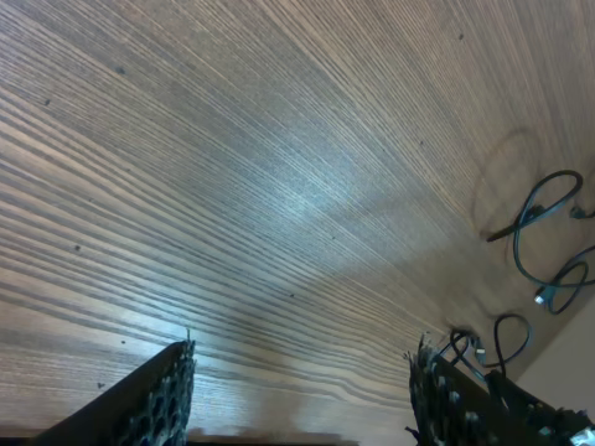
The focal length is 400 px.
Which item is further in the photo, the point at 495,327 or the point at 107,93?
the point at 495,327

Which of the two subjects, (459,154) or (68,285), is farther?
(459,154)

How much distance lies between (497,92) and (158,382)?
39.4 centimetres

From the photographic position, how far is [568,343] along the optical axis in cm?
80.7

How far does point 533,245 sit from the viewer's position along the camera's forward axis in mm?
561

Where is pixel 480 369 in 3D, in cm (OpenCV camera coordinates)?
(32.6, 26.2, 70.4)

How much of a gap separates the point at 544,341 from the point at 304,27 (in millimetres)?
827

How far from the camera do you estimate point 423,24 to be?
0.295 metres

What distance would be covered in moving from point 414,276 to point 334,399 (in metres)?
0.190

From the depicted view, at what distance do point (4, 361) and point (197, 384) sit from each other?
6.12 inches

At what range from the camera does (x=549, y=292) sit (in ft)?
2.222

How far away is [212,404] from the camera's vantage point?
0.395 m

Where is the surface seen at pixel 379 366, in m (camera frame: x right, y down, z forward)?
(0.107, 0.187, 0.519)

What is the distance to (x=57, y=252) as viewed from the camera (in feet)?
0.823

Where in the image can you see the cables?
[577,212]

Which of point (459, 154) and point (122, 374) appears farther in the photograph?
point (459, 154)

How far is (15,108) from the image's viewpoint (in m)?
0.206

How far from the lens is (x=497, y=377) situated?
0.511 meters
